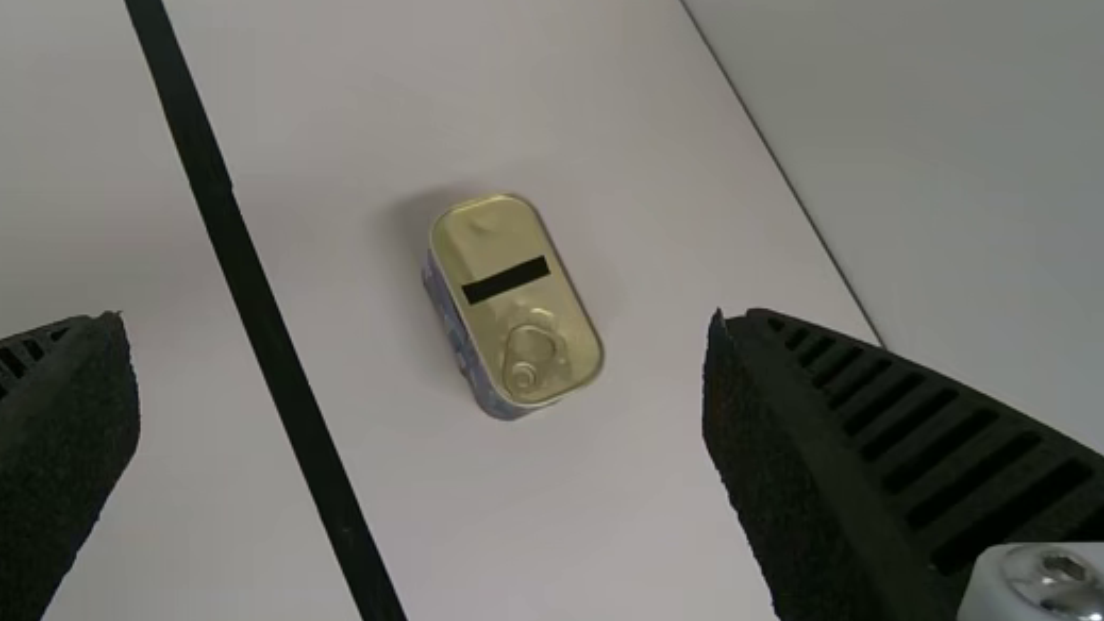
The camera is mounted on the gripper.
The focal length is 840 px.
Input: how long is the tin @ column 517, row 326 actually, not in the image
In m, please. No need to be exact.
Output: 0.10 m
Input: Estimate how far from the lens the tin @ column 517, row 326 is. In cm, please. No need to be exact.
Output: 38 cm
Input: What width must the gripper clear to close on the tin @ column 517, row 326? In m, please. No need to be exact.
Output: 0.06 m
